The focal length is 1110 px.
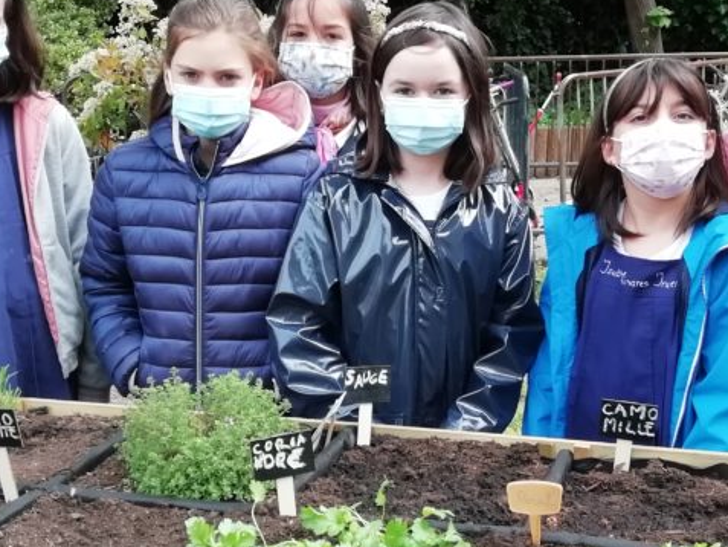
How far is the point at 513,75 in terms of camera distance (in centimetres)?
1380

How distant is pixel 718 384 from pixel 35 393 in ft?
5.52

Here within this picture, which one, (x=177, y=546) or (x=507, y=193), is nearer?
(x=177, y=546)

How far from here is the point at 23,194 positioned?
2706mm

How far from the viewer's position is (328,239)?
8.26 ft

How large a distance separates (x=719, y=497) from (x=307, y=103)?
1349 millimetres

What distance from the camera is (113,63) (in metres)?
4.55

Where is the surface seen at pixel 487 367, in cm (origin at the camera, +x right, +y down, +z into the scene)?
(29, 22, 257)

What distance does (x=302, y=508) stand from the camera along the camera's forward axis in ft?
6.33

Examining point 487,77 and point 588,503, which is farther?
point 487,77

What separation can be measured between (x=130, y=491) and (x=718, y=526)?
1120 millimetres

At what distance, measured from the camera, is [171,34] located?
104 inches

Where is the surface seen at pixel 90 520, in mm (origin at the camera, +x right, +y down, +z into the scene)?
(-506, 457, 2050)

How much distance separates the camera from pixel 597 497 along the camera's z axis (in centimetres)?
210

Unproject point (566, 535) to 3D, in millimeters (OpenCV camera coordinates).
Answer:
(353, 455, 1903)

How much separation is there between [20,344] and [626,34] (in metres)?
15.6

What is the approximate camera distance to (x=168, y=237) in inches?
103

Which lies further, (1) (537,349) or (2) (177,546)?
(1) (537,349)

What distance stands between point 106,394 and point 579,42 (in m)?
15.1

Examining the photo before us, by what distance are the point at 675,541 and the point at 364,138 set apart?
3.94 feet

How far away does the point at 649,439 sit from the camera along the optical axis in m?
2.26
